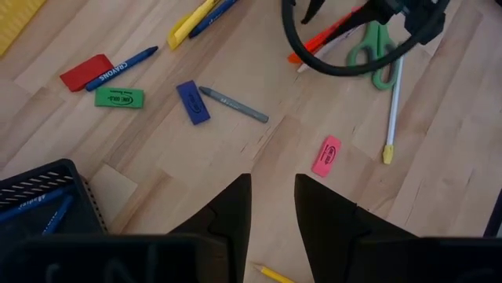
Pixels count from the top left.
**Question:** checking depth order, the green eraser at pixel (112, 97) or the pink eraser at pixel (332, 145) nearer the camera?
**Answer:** It looks like the green eraser is nearer.

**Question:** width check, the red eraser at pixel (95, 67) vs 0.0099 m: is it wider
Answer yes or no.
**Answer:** yes

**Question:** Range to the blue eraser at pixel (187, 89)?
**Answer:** About 28.6 cm from the camera.

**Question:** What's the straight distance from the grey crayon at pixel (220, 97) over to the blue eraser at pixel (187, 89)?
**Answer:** Somewhere around 3.9 cm.

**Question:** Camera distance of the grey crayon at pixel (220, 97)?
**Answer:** 29.5 cm.

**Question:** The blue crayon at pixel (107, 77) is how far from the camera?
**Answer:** I'd say 26.9 cm.

